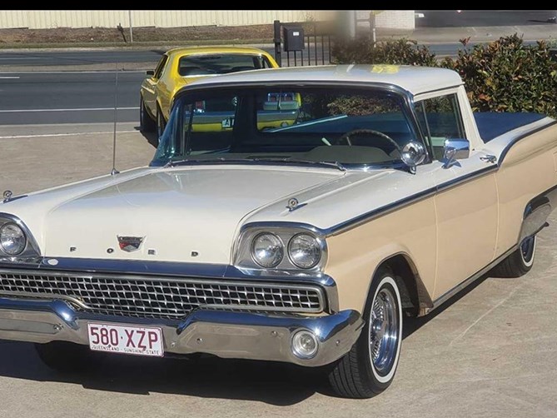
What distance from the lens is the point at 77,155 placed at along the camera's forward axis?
1387cm

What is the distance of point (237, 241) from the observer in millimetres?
4790

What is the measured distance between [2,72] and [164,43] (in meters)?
11.5

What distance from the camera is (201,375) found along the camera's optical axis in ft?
18.7

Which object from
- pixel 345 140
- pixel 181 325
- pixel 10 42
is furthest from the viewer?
pixel 10 42

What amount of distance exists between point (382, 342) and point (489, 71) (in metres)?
6.96

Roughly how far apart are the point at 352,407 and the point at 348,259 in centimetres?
78

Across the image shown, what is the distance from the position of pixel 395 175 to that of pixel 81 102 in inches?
635

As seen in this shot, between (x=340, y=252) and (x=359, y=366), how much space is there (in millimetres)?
639

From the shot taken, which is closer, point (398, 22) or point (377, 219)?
point (377, 219)

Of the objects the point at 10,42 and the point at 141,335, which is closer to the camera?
the point at 141,335

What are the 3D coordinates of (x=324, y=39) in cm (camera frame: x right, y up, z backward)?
(66, 245, -1538)

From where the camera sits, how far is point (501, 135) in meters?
7.20

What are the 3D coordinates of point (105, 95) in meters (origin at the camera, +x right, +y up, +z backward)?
(-3.62, 2.37, -22.19)

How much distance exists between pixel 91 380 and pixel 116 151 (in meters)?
8.74

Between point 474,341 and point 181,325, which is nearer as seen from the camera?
point 181,325

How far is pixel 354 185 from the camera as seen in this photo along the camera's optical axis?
17.8 ft

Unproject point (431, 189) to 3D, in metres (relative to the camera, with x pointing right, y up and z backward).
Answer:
(0.83, 0.11, -5.76)

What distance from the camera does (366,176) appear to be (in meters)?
5.67

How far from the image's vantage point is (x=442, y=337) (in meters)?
6.25

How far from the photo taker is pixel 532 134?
744 cm

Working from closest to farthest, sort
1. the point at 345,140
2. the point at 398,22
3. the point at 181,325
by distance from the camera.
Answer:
the point at 181,325 < the point at 345,140 < the point at 398,22

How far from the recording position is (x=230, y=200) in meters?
5.14
